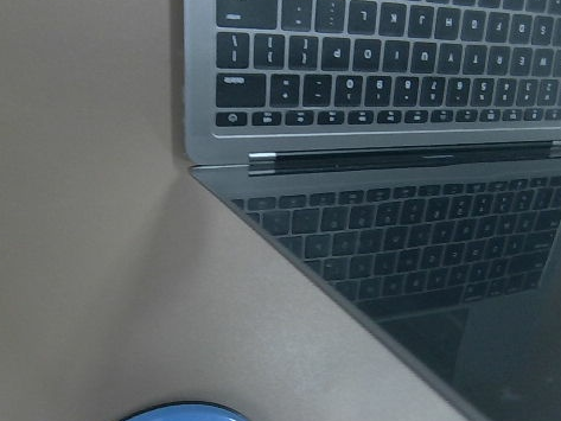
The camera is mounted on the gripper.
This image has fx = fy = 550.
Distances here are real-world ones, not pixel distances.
Determine the distance from the spot at pixel column 177, row 252 to the spot at pixel column 26, row 197. A rough figure will do. Answer: 8 cm.
nearer the camera? the spot at pixel column 26, row 197 or the spot at pixel column 370, row 49 Answer: The spot at pixel column 26, row 197.
I'd like to know which is nearer the camera: the spot at pixel column 39, row 288 or the spot at pixel column 268, row 300. Answer: The spot at pixel column 39, row 288.
Depth to the spot at pixel column 121, row 97, please. A rough figure will do. Answer: 26 cm.
Estimate how far from the lens the spot at pixel column 61, row 100 is. A rough figure will do. Answer: 24 cm.
distance camera the spot at pixel column 177, row 252
A rough figure will do. Answer: 29 cm.
What's the straight distance from the spot at pixel column 61, row 100 over to the spot at pixel column 121, row 97? A rough figure will do. Answer: 3 cm.
